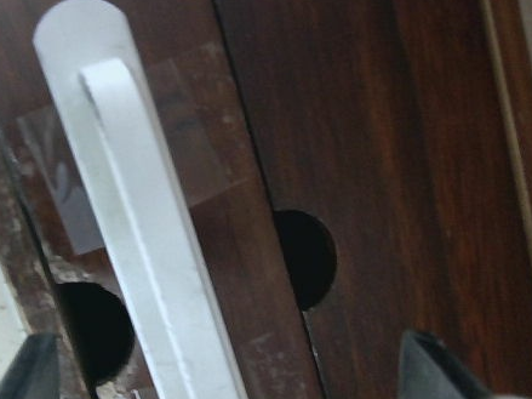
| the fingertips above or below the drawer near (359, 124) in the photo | Below |
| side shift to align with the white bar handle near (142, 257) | Left by 2.5cm |
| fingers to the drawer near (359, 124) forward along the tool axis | 5.6cm |
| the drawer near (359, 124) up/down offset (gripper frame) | Up by 5.4cm |
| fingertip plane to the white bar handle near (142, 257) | 1.0cm |
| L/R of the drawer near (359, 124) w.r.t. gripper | Right |
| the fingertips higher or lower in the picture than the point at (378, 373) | Higher |
